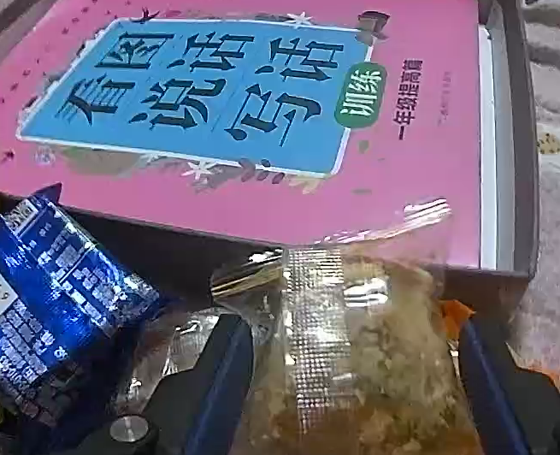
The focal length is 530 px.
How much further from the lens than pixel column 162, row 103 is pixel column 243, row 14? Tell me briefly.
About 4.9 cm further away.
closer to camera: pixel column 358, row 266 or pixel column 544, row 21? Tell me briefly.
Pixel column 358, row 266, by the look of it.
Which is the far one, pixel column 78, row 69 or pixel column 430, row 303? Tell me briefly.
That would be pixel column 78, row 69.
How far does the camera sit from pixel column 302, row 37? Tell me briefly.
Close to 27.5 cm.
